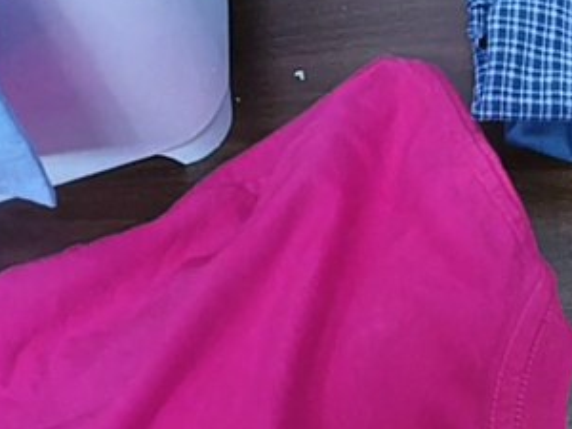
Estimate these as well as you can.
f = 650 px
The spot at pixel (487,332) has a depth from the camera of 8 inches.
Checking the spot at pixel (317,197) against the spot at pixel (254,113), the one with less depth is the spot at pixel (317,197).
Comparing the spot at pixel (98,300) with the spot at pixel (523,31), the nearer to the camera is the spot at pixel (523,31).
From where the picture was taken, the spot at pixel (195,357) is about 9 inches away.
